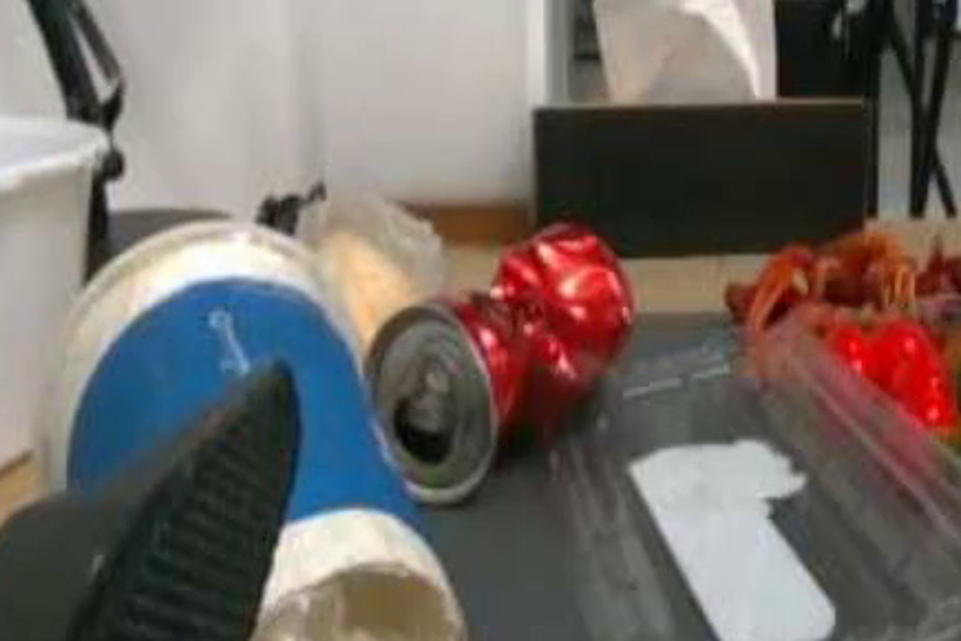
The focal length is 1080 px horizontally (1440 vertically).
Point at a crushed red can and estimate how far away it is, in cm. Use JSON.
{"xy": [476, 368], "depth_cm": 36.6}
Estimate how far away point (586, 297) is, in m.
0.44
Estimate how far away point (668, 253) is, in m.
0.73
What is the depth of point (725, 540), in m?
0.34
